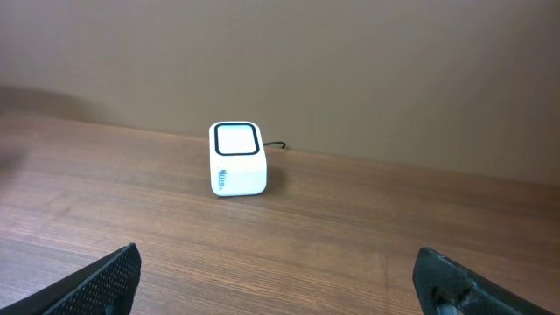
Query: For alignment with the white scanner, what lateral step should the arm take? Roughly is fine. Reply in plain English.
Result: Looks like 0.06 metres to the left.
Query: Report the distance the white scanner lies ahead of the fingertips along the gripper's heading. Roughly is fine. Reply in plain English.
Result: 0.34 metres.
